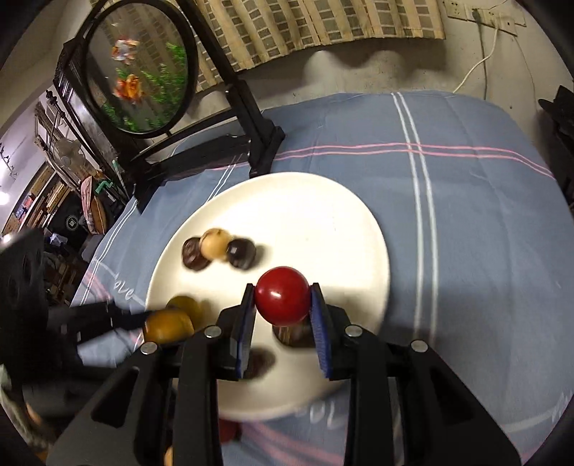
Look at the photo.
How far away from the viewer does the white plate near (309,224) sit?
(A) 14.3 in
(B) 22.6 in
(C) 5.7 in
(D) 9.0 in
D
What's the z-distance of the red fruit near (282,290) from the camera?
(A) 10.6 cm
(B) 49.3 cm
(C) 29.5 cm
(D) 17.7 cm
A
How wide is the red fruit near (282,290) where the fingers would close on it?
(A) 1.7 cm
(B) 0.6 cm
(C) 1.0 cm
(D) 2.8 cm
D
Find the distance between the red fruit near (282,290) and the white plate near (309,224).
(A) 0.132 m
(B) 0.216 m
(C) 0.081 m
A
